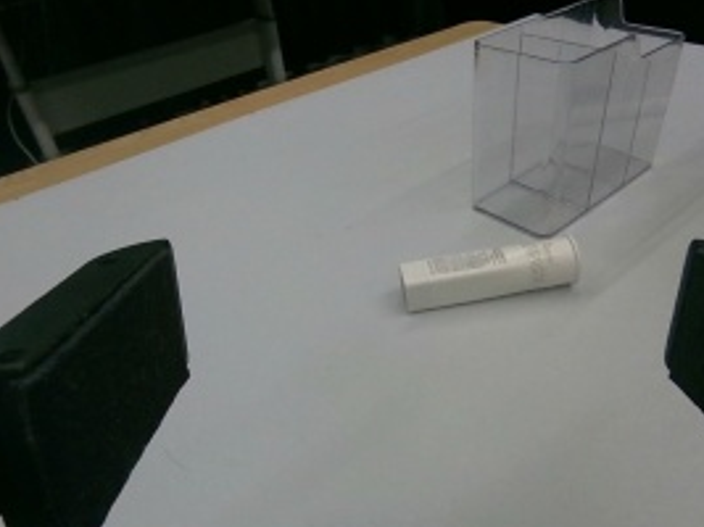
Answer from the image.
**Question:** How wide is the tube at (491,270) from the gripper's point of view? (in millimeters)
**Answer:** 24 millimeters

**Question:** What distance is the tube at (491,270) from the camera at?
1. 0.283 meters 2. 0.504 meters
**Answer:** 1.

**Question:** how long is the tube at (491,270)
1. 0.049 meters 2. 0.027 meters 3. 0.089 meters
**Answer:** 3.

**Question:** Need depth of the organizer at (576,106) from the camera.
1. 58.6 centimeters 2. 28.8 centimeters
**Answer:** 2.

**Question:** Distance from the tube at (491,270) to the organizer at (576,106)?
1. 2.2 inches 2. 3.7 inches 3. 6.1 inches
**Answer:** 2.

